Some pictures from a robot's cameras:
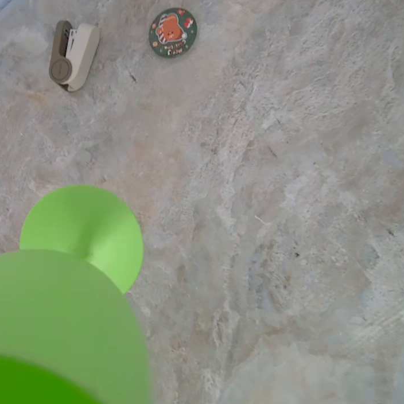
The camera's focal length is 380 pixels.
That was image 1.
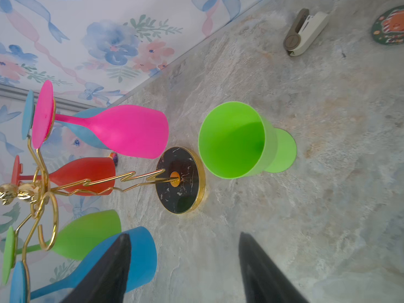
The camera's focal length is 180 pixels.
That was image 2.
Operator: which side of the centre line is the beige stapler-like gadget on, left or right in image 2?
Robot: Right
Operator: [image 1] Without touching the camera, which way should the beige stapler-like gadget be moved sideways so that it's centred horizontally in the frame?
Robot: Right
